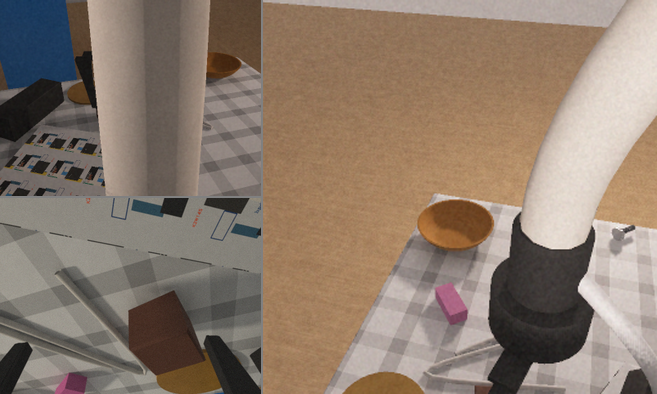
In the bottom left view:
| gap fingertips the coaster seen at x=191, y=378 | 14.3cm |
